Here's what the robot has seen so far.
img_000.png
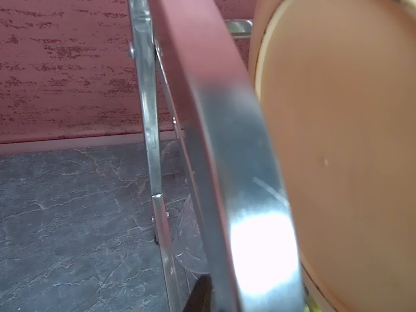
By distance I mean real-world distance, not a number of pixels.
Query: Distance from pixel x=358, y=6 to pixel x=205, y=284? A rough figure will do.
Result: 9 centimeters
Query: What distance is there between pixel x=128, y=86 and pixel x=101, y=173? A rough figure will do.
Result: 14 centimeters
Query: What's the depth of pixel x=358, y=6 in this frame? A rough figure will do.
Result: 7 centimeters
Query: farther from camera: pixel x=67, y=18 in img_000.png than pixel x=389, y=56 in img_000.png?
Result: yes
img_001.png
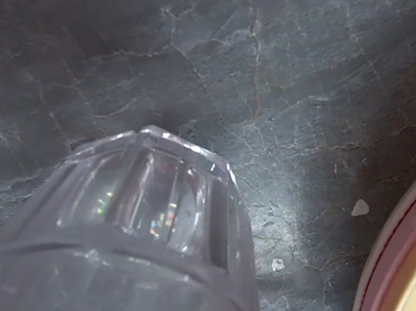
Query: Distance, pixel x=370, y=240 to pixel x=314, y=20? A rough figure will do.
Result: 10 centimeters
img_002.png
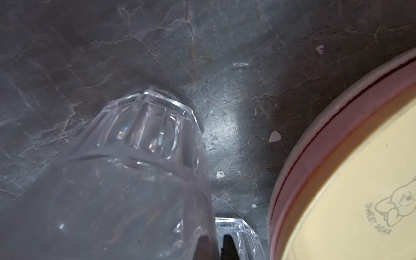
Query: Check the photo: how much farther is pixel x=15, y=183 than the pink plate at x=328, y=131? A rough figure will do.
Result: 7 centimeters
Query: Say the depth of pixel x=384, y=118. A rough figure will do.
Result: 8 centimeters
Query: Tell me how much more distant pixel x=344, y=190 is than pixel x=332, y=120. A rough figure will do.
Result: 3 centimeters
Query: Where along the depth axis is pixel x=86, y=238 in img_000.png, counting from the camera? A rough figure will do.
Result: 44 centimeters
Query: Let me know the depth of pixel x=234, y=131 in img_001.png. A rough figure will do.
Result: 17 centimeters
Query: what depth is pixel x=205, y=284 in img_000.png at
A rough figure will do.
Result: 9 centimeters
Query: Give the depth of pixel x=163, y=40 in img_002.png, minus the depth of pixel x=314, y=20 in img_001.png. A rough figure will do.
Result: -4 centimeters
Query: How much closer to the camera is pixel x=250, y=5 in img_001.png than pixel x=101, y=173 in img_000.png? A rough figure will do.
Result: 33 centimeters
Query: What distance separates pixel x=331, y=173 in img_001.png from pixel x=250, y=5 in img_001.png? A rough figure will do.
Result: 8 centimeters
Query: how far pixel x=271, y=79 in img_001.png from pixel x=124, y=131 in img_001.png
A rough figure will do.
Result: 6 centimeters
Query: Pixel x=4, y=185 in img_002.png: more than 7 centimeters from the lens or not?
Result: yes
